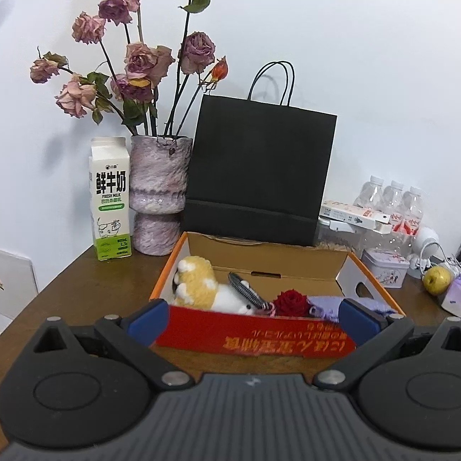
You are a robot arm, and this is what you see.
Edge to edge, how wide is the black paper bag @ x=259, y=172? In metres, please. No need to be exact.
approx. 0.25 m

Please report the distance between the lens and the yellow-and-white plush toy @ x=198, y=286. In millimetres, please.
approx. 342 mm

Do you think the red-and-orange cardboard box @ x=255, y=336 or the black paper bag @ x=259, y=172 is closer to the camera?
the red-and-orange cardboard box

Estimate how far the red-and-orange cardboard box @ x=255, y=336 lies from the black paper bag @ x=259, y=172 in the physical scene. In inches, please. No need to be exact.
approx. 12 in

